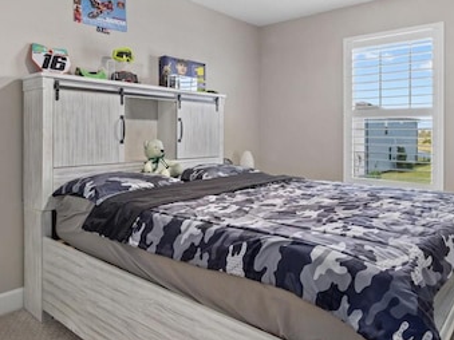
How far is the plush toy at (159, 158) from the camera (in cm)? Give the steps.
Edge pixels: (142, 168), (182, 168)
Physical size ≈ 30.6 cm
Size in pixels = 182 - 142 = 40 px
Focal length ≈ 370 px
Distance from the camera = focal length · physical size / size in pixels = 370 · 30.6 / 40 = 283.1 cm
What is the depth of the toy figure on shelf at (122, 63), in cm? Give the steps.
Edge pixels: (124, 47), (124, 82)
Physical size ≈ 26.7 cm
Size in pixels = 82 - 47 = 35 px
Distance from the camera = focal length · physical size / size in pixels = 370 · 26.7 / 35 = 282.3 cm
